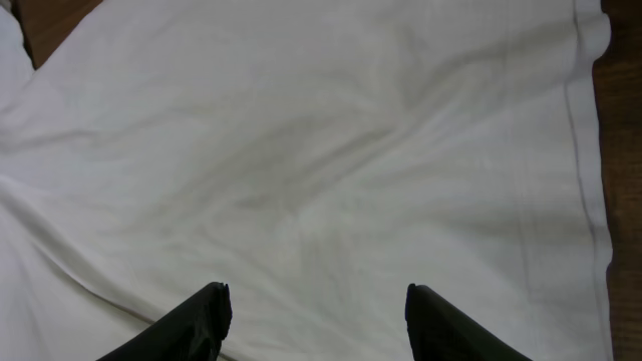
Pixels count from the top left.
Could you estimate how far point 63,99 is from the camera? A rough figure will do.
290 mm

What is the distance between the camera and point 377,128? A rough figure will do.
176 mm

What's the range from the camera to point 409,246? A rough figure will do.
171 mm

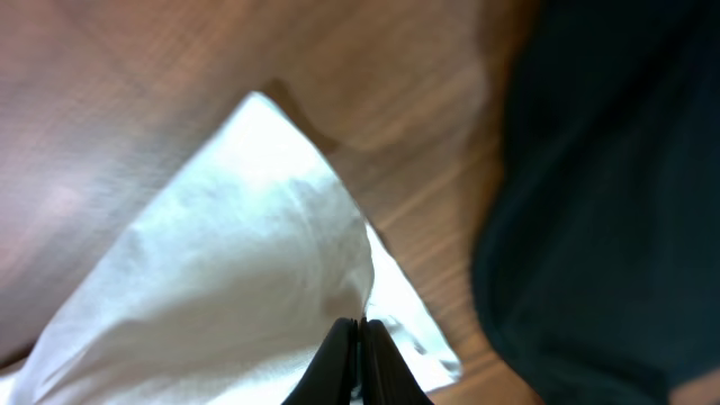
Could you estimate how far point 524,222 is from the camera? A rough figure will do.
196 mm

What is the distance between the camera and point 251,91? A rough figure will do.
174 mm

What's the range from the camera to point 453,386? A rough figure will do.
262 mm

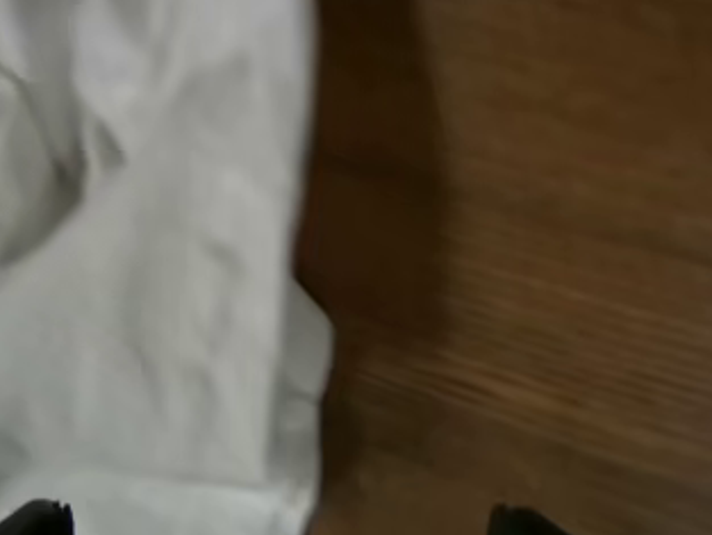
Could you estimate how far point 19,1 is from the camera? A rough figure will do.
207 mm

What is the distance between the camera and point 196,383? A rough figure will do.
203 mm

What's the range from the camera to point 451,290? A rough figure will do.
193 mm

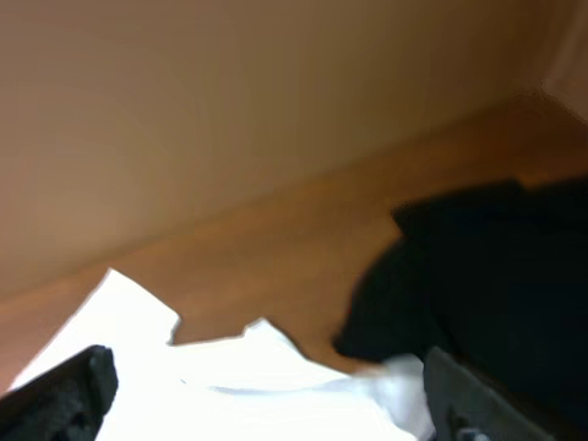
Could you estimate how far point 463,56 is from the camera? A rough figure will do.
633 mm

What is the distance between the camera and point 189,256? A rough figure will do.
682 mm

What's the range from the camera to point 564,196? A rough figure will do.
591 mm

